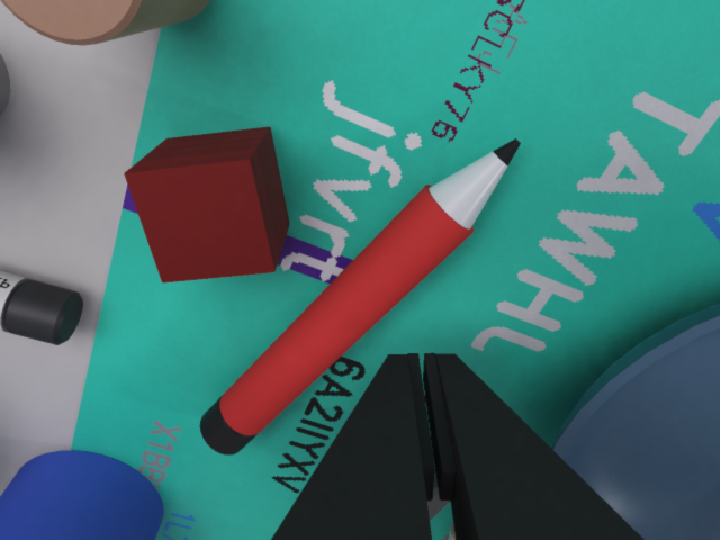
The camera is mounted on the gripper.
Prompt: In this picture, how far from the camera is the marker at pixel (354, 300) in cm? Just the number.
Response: 11.3

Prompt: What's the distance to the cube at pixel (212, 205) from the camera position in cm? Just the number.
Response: 9.3

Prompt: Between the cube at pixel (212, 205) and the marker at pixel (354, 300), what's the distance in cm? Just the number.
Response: 3.7

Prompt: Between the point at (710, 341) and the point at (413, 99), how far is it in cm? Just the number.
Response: 9.4

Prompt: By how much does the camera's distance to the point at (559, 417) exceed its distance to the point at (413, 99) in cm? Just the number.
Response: 4.2

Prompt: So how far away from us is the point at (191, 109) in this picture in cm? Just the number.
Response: 10.6

